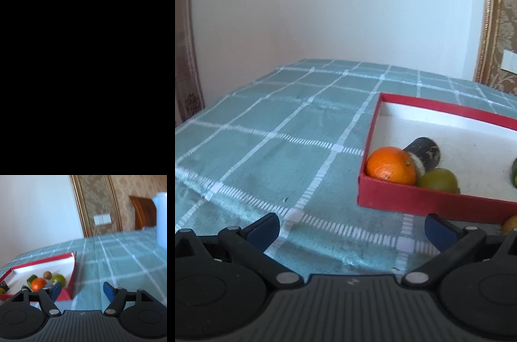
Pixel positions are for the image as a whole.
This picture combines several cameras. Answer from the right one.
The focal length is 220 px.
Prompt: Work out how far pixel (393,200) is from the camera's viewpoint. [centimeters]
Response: 16.5 centimeters

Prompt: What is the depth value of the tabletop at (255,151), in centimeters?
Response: 23.8 centimeters

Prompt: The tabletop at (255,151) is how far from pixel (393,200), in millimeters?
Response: 164 millimeters

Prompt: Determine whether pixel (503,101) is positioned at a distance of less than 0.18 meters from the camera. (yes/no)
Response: No

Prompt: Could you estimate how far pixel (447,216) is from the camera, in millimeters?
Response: 164 millimeters

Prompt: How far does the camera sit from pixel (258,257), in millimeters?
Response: 73 millimeters

